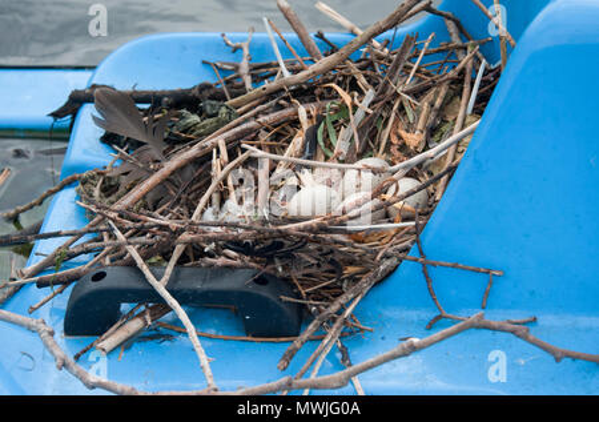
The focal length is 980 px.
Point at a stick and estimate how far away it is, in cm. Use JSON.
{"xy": [172, 306], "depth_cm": 88.5}
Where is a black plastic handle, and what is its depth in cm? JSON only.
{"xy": [187, 290], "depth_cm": 93.6}
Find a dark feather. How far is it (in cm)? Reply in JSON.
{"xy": [127, 119], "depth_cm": 111.9}
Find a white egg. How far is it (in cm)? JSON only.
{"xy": [313, 201], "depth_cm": 99.8}
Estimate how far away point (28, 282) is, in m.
1.023
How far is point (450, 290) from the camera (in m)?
0.944
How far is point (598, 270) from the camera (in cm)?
91.7
